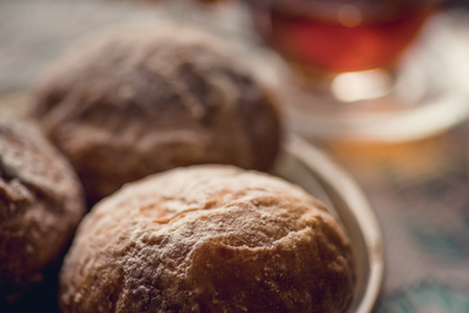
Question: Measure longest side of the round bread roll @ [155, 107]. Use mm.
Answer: About 85 mm.

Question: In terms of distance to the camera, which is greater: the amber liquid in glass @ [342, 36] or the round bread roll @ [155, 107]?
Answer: The amber liquid in glass.

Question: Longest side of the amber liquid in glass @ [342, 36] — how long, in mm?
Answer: About 68 mm.

